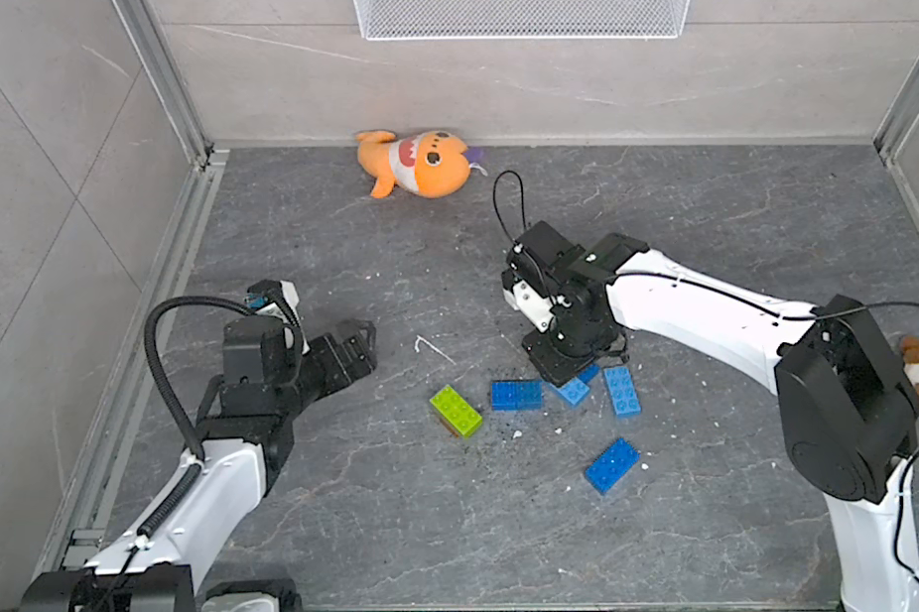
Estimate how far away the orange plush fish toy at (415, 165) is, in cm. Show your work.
Opposite edges: (361, 165), (469, 165)
Real size ≈ 17.9 cm
Apparent size = 469 - 361 = 108 px
Focal length ≈ 720 px
Distance from the camera = focal length × real size / apparent size = 720 × 17.9 / 108 = 119.3 cm
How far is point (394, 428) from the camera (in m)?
0.915
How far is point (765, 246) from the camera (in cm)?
109.9
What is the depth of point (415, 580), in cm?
80.8
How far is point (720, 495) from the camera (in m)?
0.863
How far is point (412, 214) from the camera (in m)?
1.140
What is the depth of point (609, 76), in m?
1.167
